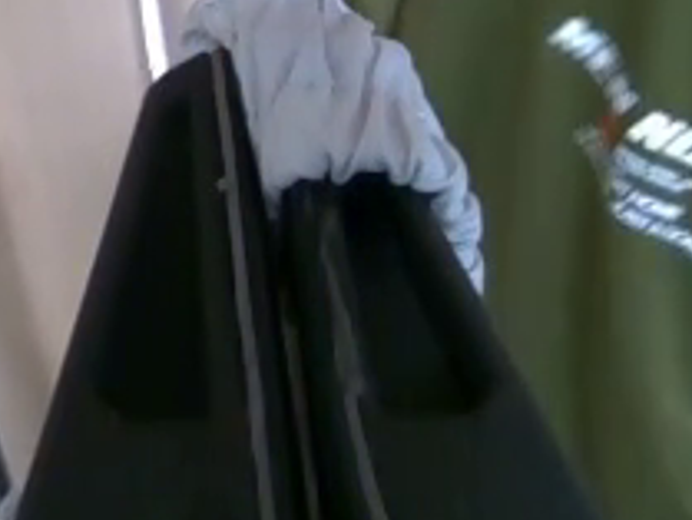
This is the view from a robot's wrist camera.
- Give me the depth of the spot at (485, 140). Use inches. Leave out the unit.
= 24.0
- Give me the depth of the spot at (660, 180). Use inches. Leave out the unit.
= 21.3
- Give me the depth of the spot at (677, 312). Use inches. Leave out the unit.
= 23.2
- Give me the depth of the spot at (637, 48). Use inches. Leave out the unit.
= 19.9
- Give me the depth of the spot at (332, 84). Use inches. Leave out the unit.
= 4.7
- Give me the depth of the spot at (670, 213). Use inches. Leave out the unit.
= 21.8
